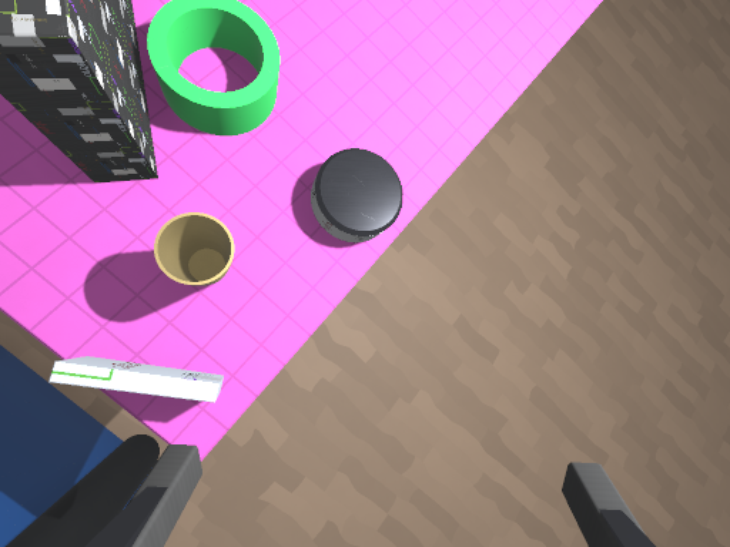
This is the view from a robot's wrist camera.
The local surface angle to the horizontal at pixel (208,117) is 90°.
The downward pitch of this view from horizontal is 72°.
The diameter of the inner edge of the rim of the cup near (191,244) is 1.8 in.
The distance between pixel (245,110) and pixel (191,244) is 4.8 in.
